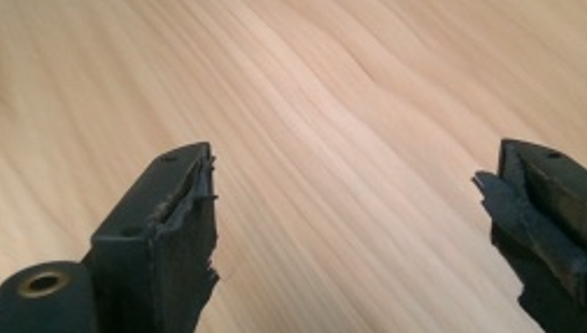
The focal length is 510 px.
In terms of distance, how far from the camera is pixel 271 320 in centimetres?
13.6

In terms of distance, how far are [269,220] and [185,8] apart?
0.090m

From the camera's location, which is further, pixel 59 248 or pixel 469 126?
pixel 469 126

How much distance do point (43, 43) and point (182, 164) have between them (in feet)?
0.389

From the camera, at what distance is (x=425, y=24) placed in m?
0.188

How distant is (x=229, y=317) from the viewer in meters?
0.136

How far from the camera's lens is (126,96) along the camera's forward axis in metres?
0.168

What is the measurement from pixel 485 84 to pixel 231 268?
0.108 metres

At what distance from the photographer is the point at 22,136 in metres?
0.159

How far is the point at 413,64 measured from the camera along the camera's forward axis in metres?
0.179

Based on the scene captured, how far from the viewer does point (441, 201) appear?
0.154 m

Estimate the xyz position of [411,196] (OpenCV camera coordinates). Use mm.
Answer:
(36, 9, 154)

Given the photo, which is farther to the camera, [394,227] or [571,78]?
[571,78]

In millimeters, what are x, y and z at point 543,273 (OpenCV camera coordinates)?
(40, 17, 80)

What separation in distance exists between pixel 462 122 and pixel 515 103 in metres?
0.022

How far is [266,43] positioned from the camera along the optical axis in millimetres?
181

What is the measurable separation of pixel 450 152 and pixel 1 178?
137 millimetres

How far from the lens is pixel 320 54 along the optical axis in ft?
0.588

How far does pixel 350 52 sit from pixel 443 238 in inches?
2.92

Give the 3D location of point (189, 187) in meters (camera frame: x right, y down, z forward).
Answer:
(-0.017, 0.003, 0.086)

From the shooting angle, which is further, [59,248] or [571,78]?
[571,78]
